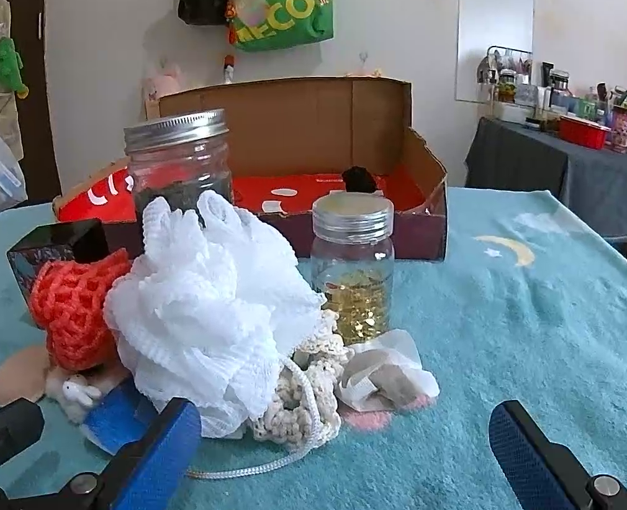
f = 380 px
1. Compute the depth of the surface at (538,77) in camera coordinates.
1157 millimetres
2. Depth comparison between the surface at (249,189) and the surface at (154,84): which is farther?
the surface at (154,84)
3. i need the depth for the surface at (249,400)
129 millimetres
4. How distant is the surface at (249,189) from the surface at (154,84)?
1109 millimetres
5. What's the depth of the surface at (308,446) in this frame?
138 millimetres
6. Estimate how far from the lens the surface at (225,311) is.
125 millimetres
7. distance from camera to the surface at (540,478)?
65 millimetres
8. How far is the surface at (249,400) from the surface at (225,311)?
34 millimetres
